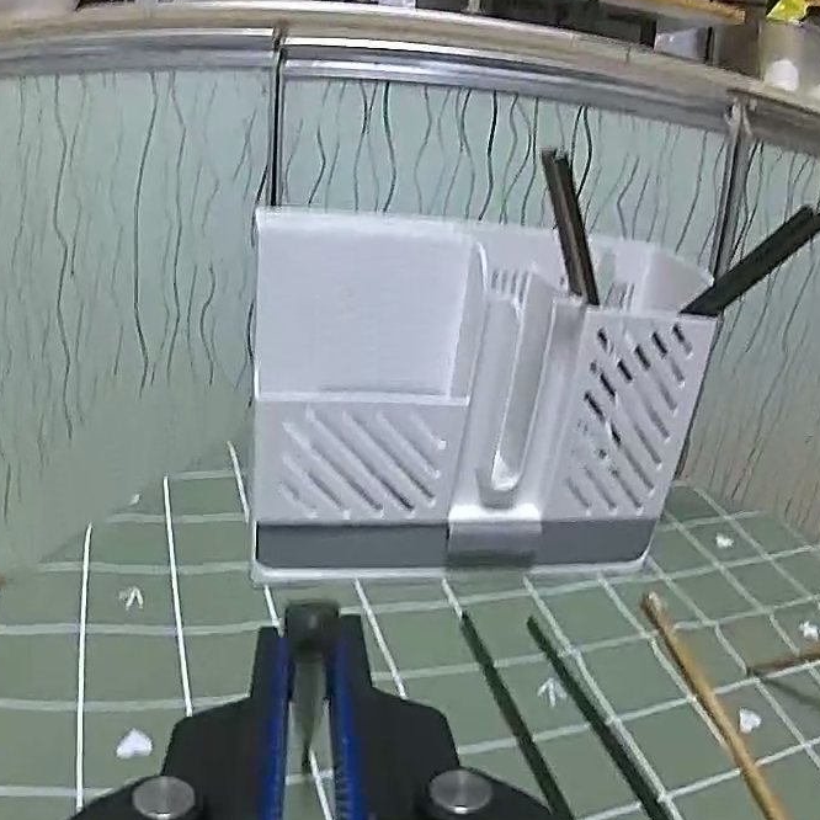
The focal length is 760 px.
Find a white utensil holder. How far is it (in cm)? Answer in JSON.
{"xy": [474, 418], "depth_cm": 37.1}
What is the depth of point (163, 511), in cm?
46.0
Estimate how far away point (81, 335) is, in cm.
77.0
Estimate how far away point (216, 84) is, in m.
0.637
